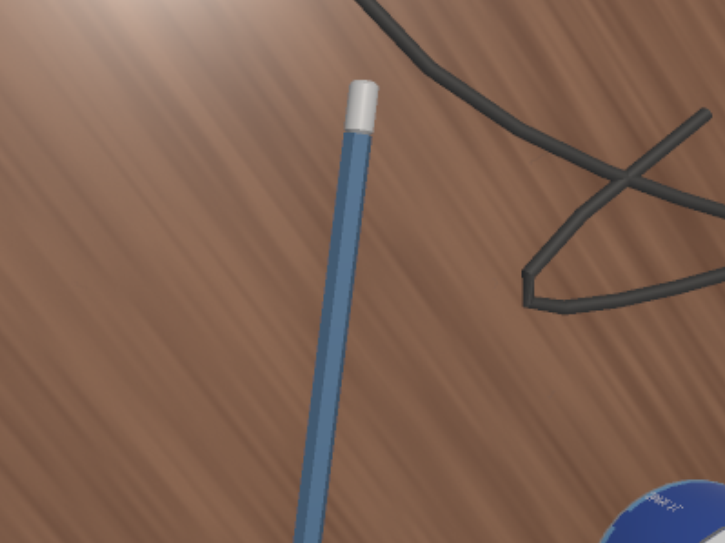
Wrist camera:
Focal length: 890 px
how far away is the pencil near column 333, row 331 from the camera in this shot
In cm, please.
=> About 23 centimeters.
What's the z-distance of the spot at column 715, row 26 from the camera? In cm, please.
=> About 26 centimeters.
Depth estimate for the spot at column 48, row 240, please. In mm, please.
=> About 215 millimeters.
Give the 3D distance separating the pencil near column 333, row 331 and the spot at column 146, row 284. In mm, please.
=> About 49 millimeters.
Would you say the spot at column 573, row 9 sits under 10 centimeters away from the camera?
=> No.
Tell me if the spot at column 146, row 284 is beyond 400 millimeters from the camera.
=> No.
